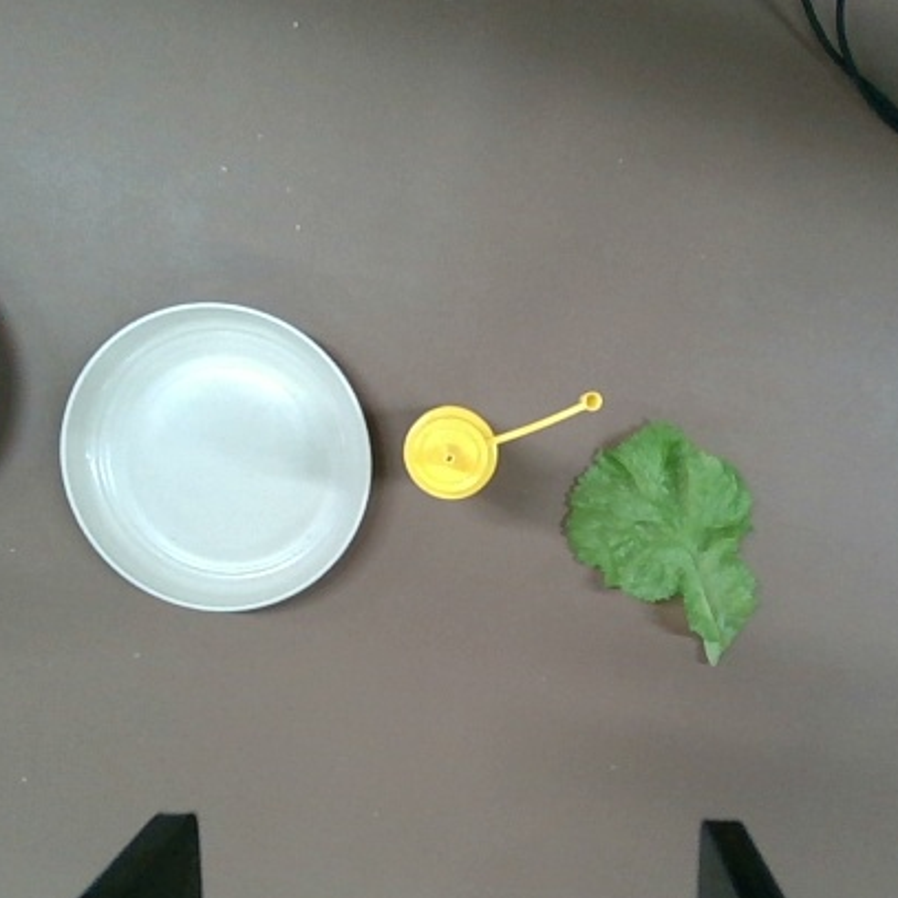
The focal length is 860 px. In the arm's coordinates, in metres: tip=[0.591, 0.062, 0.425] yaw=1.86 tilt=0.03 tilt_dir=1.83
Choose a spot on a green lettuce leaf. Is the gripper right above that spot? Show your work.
Green lettuce leaf: at (656, 512)
Where the gripper would land: (470, 543)
Error right in the picture ≈ 0.125 m
Error up in the picture ≈ 0.020 m
Picture right, in the arm's axes = (cos(yaw), sin(yaw)) = (cos(1.86), sin(1.86)) = (-0.285, 0.958)
Picture up, in the arm's axes = (-sin(yaw), cos(yaw)) = (-0.958, -0.285)
Move = error right × picture right + error up × picture up = 0.125 × (-0.285, 0.958) + 0.020 × (-0.958, -0.285) = (-0.055, 0.114) m
Goal = tip + move = (0.591, 0.062) + (-0.055, 0.114) = (0.536, 0.176) m
Length of the move = √((-0.055)² + 0.114²) = 0.127 m
Lined up (within 0.02 m)? 0.127 ≥ 0.02, so no
